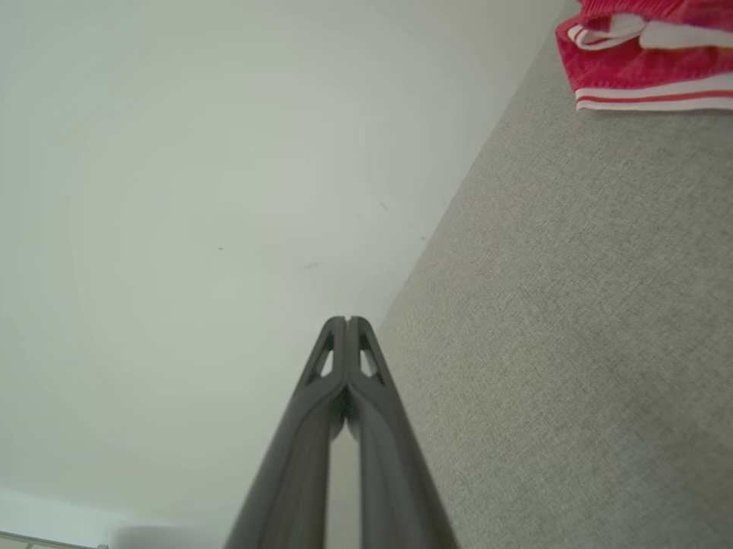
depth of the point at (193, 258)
Approx. 458 millimetres.
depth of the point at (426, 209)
Approx. 452 millimetres.
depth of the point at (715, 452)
Approx. 118 millimetres.
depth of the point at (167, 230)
Approx. 441 millimetres.
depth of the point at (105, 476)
Approx. 600 millimetres.
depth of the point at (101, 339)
Approx. 493 millimetres.
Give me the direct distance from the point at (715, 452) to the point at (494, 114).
Approx. 373 millimetres.
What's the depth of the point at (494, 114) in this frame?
Approx. 410 millimetres.
